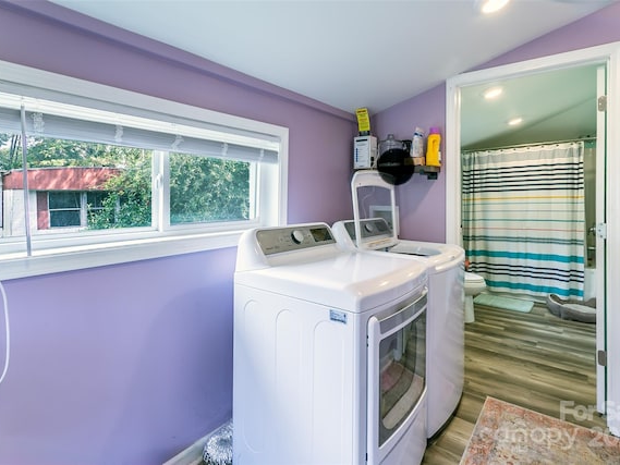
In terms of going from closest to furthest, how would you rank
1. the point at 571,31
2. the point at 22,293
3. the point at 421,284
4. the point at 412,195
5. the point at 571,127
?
1. the point at 22,293
2. the point at 421,284
3. the point at 571,31
4. the point at 412,195
5. the point at 571,127

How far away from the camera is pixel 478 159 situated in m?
3.95

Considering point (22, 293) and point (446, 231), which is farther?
point (446, 231)

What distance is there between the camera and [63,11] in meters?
1.08

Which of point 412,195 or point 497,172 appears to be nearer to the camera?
point 412,195

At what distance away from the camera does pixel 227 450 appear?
1.47 meters

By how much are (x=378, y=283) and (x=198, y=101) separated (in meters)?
1.14

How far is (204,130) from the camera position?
61.1 inches

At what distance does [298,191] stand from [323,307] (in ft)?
3.63

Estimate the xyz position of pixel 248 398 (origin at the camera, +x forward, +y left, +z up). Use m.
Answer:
(1.35, 0.25, -0.68)

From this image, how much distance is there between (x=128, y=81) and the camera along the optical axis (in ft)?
4.19

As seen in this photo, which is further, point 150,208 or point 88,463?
point 150,208

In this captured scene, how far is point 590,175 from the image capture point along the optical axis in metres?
3.41

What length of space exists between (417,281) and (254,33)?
48.7 inches

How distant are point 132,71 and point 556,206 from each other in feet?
13.3

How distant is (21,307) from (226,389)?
0.95 metres

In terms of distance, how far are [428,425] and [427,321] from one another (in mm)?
528

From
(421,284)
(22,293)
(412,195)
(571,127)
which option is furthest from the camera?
(571,127)

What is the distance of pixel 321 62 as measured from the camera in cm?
169

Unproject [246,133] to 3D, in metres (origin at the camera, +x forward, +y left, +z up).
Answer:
(1.70, 0.32, 0.51)

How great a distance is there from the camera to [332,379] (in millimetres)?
1067

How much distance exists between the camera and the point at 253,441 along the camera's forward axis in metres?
1.33

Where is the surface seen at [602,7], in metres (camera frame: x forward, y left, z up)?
(1.61, -1.50, 1.16)
